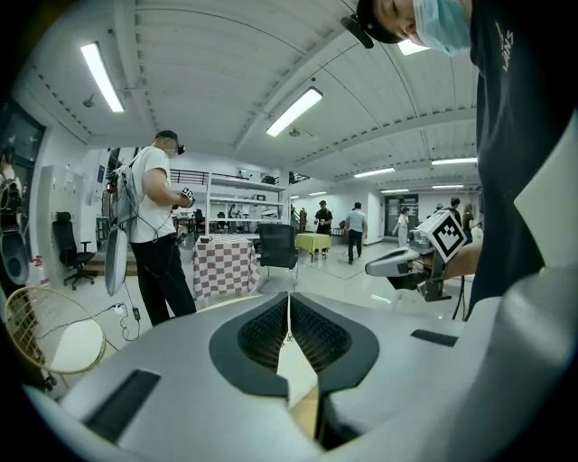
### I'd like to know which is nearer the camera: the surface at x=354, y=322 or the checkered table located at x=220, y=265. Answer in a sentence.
The surface at x=354, y=322 is the nearer one.

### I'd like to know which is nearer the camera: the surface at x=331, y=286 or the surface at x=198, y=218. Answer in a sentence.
The surface at x=331, y=286 is the nearer one.

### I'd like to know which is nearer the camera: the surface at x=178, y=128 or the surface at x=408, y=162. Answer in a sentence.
The surface at x=178, y=128 is the nearer one.

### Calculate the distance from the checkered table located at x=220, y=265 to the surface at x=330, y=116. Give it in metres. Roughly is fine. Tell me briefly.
About 3.2 meters, straight-line.

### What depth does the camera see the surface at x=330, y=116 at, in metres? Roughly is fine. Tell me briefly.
Estimated at 2.2 meters.

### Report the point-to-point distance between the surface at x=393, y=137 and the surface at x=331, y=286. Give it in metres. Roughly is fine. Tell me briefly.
~3.7 meters

